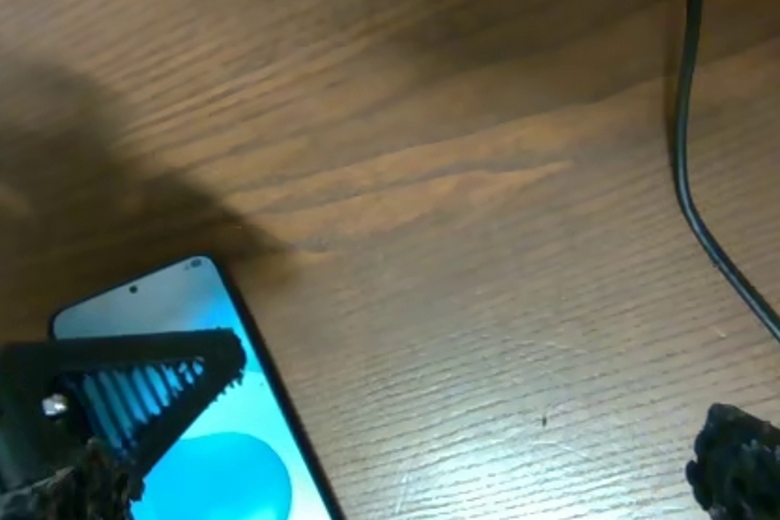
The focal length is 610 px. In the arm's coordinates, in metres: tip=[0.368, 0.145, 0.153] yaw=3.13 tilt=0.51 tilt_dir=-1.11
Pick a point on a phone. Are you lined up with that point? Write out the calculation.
Phone: pixel (234, 515)
Where the gripper would land: (483, 356)
Gap right in the image ≈ -0.100 m
Gap up in the image ≈ -0.068 m
Image right, in the arm's axes = (cos(yaw), sin(yaw)) = (cos(3.13), sin(3.13)) = (-1.000, 0.012)
Image up, in the arm's axes = (-sin(yaw), cos(yaw)) = (-0.012, -1.000)
Move = gap right × image right + gap up × image up = -0.100 × (-1.000, 0.012) + (-0.068) × (-0.012, -1.000) = (0.101, 0.067) m
Goal = tip + move = (0.368, 0.145) + (0.101, 0.067) = (0.469, 0.212) m
Length of the move = √(0.101² + 0.067²) = 0.121 m
Lined up (within 0.02 m)? 0.121 ≥ 0.02, so no
